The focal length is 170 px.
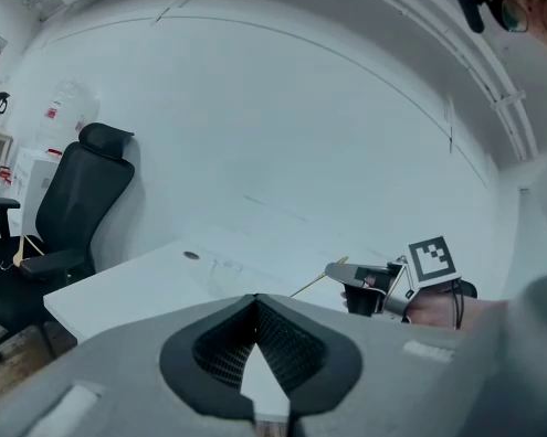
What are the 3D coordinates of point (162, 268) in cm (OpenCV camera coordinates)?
(-32.8, 15.4, 42.9)

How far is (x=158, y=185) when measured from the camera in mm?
701

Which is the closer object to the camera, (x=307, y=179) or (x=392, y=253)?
(x=307, y=179)

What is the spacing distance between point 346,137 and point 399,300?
86.1cm

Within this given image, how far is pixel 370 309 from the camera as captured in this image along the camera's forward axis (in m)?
0.22

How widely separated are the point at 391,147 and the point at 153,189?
1338 mm

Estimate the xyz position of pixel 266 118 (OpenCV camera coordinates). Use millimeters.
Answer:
(-27, -497, 749)

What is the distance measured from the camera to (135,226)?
2.273 feet

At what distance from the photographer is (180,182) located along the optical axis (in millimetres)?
714

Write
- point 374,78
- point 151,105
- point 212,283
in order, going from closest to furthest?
point 212,283
point 151,105
point 374,78

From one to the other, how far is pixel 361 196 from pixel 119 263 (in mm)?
1356

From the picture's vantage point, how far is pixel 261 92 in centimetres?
73.9

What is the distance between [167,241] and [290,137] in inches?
31.13

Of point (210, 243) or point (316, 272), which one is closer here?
point (210, 243)

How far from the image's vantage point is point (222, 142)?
730 millimetres

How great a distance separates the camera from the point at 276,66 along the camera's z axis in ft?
2.43

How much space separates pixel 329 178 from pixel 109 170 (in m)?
1.08

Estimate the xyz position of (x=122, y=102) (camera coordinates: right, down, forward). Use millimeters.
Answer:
(-897, -704, 637)

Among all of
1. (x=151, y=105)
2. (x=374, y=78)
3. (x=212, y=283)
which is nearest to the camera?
(x=212, y=283)

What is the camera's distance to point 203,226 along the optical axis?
73.7 cm

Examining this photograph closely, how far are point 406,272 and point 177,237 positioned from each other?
832 millimetres

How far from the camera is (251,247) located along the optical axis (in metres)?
0.77

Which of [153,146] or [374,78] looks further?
[374,78]
